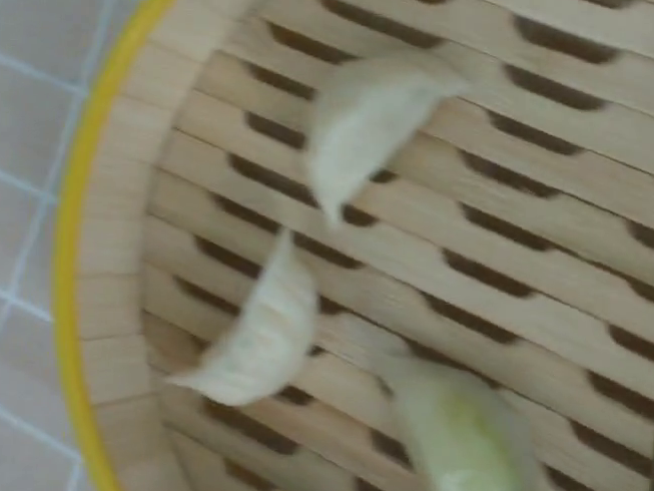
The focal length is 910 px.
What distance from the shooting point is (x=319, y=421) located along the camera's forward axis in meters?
0.264

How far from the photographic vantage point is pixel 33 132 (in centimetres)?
34.1

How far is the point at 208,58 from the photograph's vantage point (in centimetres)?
28.0

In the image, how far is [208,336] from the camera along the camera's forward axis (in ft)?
0.901

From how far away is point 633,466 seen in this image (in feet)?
0.757

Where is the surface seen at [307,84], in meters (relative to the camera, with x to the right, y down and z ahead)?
(-0.006, -0.048, 0.270)

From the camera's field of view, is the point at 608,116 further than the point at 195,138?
No

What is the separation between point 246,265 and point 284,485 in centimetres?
6.5

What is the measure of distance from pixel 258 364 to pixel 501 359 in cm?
6.6

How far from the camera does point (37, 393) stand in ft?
1.097

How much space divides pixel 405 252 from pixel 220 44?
0.086 m

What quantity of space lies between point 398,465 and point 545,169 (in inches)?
3.58

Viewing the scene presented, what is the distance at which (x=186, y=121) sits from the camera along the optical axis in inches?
10.88

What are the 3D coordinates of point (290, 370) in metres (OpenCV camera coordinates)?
(-0.010, 0.035, 0.259)

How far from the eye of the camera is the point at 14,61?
346 mm

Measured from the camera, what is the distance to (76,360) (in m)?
0.254

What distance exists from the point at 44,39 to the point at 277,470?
0.181 metres

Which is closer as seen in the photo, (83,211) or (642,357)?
(642,357)

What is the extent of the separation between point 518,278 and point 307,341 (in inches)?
2.51

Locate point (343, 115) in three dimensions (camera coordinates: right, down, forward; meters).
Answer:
(0.004, -0.035, 0.248)
